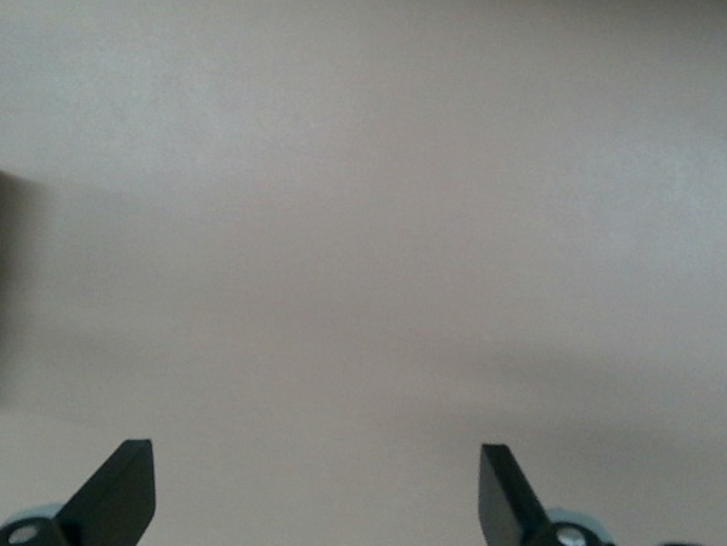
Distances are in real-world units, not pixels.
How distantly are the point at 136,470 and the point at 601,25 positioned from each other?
576mm

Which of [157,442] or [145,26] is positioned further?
[157,442]

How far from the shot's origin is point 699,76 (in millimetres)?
543

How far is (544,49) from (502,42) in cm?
4.2

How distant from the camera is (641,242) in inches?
22.09

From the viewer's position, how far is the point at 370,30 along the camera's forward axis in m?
0.542

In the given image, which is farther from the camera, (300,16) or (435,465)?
(435,465)

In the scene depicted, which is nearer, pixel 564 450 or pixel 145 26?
pixel 145 26

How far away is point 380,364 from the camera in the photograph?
578mm

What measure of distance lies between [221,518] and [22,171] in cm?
42.0

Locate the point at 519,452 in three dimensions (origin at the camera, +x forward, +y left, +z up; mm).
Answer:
(586, -164, -188)

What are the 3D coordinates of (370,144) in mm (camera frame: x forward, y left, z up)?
(554, -7, 130)

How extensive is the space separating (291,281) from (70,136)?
270 millimetres

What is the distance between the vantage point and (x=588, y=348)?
0.574 meters

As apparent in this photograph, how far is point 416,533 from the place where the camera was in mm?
597

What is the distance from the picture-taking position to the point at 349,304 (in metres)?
0.572

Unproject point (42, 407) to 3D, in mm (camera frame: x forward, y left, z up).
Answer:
(588, 342, -144)

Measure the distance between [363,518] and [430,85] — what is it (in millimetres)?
456

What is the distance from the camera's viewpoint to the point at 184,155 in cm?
55.8

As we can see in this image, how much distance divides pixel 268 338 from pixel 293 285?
61mm

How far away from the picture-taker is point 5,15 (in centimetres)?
54.5
